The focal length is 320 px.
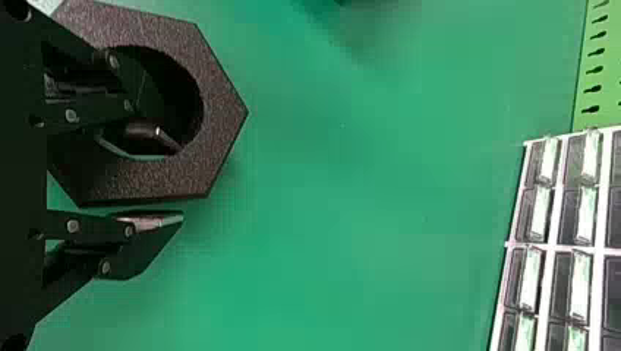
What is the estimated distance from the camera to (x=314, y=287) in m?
0.237

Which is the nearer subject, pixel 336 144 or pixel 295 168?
pixel 295 168

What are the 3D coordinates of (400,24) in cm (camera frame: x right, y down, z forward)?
(9.2, -16.0, 32.6)

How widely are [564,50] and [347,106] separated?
0.586 meters

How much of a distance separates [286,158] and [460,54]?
289 mm

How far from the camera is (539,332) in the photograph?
327mm

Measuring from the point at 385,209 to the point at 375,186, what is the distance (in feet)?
0.080

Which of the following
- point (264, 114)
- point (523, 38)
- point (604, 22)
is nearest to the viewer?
point (264, 114)

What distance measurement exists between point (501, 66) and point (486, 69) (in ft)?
0.146

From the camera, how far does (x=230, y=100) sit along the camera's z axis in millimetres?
153

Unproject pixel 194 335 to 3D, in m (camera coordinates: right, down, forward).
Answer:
(-0.070, 0.094, 0.186)

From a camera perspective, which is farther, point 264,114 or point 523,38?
point 523,38

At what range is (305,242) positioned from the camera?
0.776ft

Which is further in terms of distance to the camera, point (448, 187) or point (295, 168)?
point (448, 187)

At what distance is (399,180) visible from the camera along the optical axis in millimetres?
302

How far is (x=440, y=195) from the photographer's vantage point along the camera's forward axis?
0.337 metres

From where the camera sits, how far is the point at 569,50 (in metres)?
0.611

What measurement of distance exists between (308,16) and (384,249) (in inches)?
8.22

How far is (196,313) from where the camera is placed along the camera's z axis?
188mm

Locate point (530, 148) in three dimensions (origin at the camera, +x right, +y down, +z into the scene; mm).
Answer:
(313, -43, 448)

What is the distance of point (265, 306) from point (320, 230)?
0.068 m

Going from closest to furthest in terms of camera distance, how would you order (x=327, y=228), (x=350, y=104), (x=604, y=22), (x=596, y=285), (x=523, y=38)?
(x=327, y=228), (x=350, y=104), (x=596, y=285), (x=523, y=38), (x=604, y=22)

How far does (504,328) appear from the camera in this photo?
0.355 metres
